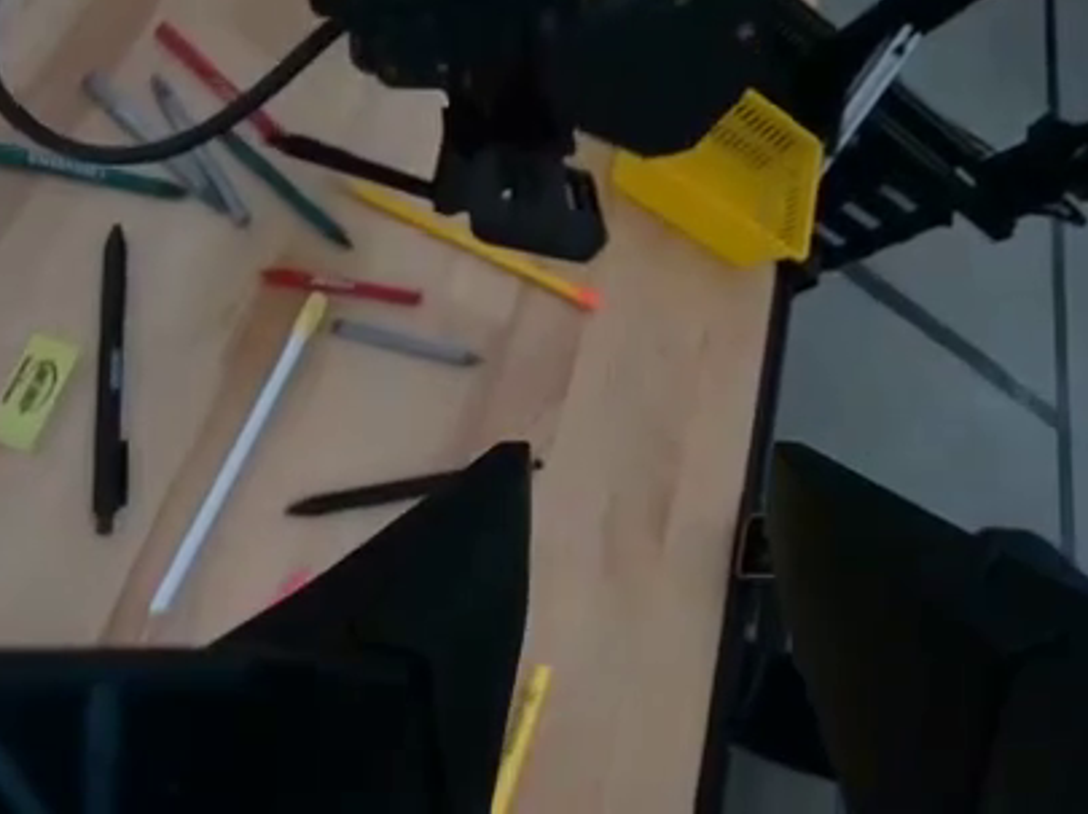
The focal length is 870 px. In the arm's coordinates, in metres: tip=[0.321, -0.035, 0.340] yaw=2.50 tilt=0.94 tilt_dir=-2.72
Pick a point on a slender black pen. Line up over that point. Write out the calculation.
Slender black pen: at (108, 380)
Spot straight below the gripper: (167, 665)
Gap right in the image ~ -0.049 m
Gap up in the image ~ 0.118 m
Image right, in the arm's axes = (cos(yaw), sin(yaw)) = (cos(2.50), sin(2.50)) = (-0.801, 0.598)
Image up, in the arm's axes = (-sin(yaw), cos(yaw)) = (-0.598, -0.801)
Move = gap right * image right + gap up * image up = -0.049 * (-0.801, 0.598) + 0.118 * (-0.598, -0.801) = (-0.031, -0.124) m
New position = tip + move = (0.321, -0.035) + (-0.031, -0.124) = (0.290, -0.159) m
Distance to move = sqrt((-0.031)**2 + (-0.124)**2) = 0.128 m
Lined up before the move (within 0.02 m)? 0.128 >= 0.02, so no
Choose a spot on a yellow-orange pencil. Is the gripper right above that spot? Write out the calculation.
Yellow-orange pencil: at (406, 213)
Spot straight below the gripper: (167, 665)
Gap right in the image ~ 0.081 m
Gap up in the image ~ 0.250 m
Image right, in the arm's axes = (cos(yaw), sin(yaw)) = (cos(2.50), sin(2.50)) = (-0.801, 0.598)
Image up, in the arm's axes = (-sin(yaw), cos(yaw)) = (-0.598, -0.801)
Move = gap right * image right + gap up * image up = 0.081 * (-0.801, 0.598) + 0.250 * (-0.598, -0.801) = (-0.214, -0.152) m
New position = tip + move = (0.321, -0.035) + (-0.214, -0.152) = (0.107, -0.187) m
Distance to move = sqrt((-0.214)**2 + (-0.152)**2) = 0.262 m
Lined up (within 0.02 m)? 0.262 >= 0.02, so no
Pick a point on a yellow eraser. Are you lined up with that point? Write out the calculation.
Yellow eraser: at (20, 415)
Spot straight below the gripper: (167, 665)
Gap right in the image ~ -0.079 m
Gap up in the image ~ 0.097 m
Image right, in the arm's axes = (cos(yaw), sin(yaw)) = (cos(2.50), sin(2.50)) = (-0.801, 0.598)
Image up, in the arm's axes = (-sin(yaw), cos(yaw)) = (-0.598, -0.801)
Move = gap right * image right + gap up * image up = -0.079 * (-0.801, 0.598) + 0.097 * (-0.598, -0.801) = (0.005, -0.125) m
New position = tip + move = (0.321, -0.035) + (0.005, -0.125) = (0.326, -0.160) m
Distance to move = sqrt(0.005**2 + (-0.125)**2) = 0.125 m
Lined up (within 0.02 m)? 0.125 >= 0.02, so no
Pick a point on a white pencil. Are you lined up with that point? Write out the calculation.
White pencil: at (312, 315)
Spot straight below the gripper: (167, 665)
Gap right in the image ~ 0.037 m
Gap up in the image ~ 0.174 m
Image right, in the arm's axes = (cos(yaw), sin(yaw)) = (cos(2.50), sin(2.50)) = (-0.801, 0.598)
Image up, in the arm's axes = (-sin(yaw), cos(yaw)) = (-0.598, -0.801)
Move = gap right * image right + gap up * image up = 0.037 * (-0.801, 0.598) + 0.174 * (-0.598, -0.801) = (-0.134, -0.117) m
New position = tip + move = (0.321, -0.035) + (-0.134, -0.117) = (0.187, -0.152) m
Distance to move = sqrt((-0.134)**2 + (-0.117)**2) = 0.178 m
Lined up (within 0.02 m)? 0.178 >= 0.02, so no
